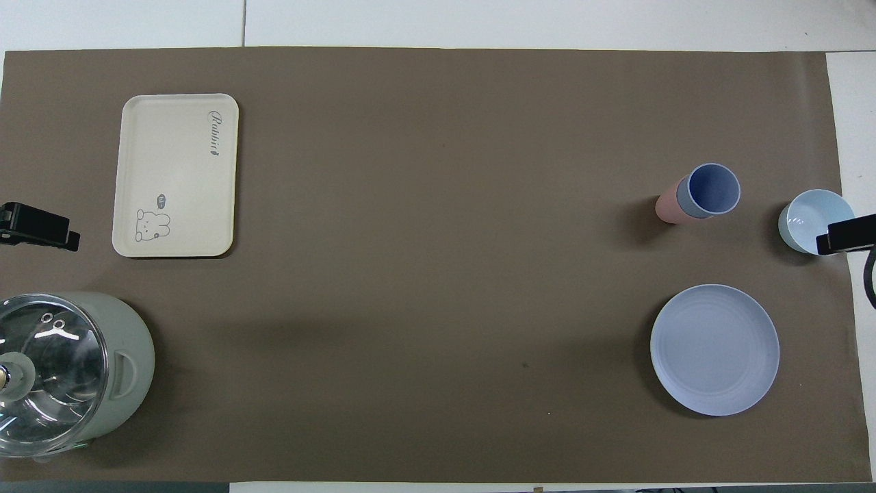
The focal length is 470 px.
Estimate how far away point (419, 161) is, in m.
0.880
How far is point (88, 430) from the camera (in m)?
0.706
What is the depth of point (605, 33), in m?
0.910
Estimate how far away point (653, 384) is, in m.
0.829
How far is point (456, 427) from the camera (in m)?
0.820
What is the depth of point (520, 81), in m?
0.892
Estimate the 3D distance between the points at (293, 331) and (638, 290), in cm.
62.7
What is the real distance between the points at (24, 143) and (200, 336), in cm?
50.3
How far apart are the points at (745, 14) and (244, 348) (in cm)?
114.3
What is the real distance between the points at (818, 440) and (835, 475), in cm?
6.2
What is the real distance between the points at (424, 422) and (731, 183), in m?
0.640
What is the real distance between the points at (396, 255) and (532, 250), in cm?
24.8
